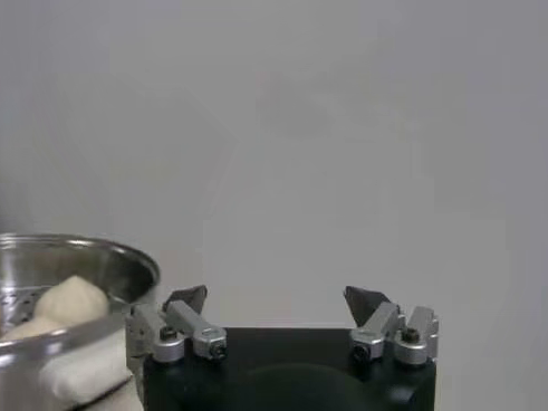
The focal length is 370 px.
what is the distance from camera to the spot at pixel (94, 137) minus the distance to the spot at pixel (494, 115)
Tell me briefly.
About 14.4 inches further away.
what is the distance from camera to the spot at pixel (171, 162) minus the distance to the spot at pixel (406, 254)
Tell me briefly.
About 7.7 inches further away.
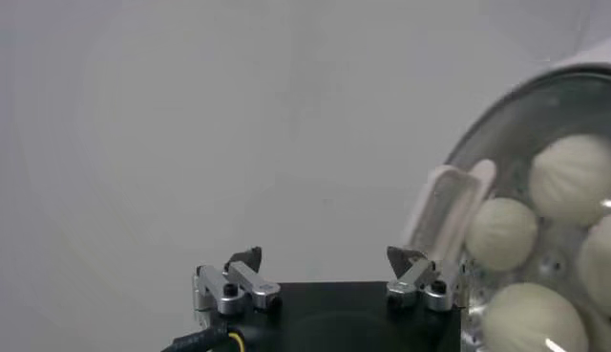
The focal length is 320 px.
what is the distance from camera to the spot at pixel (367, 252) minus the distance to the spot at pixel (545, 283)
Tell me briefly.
About 12.3 inches further away.
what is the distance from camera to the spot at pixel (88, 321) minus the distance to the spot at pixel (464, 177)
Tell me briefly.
About 8.5 inches further away.
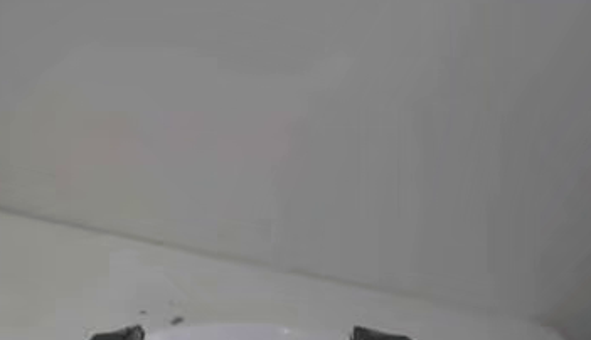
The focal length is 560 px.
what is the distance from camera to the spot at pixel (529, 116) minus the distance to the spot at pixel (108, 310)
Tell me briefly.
About 4.3 inches further away.
